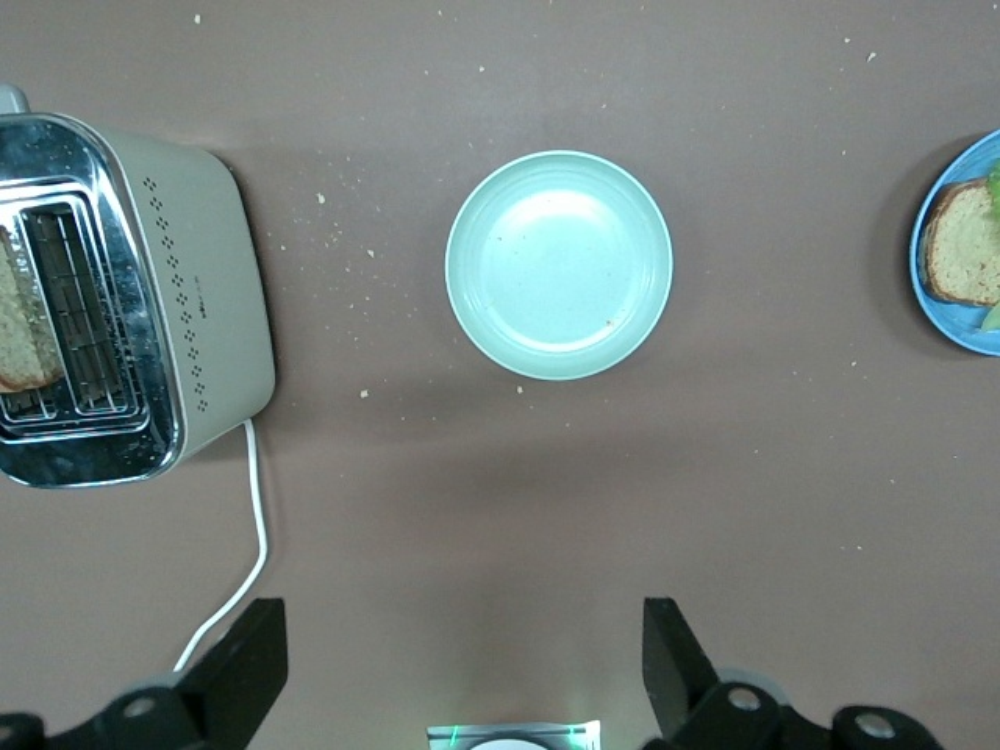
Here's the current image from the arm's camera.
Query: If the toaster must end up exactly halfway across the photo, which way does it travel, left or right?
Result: Right.
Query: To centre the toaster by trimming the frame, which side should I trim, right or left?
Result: Right.
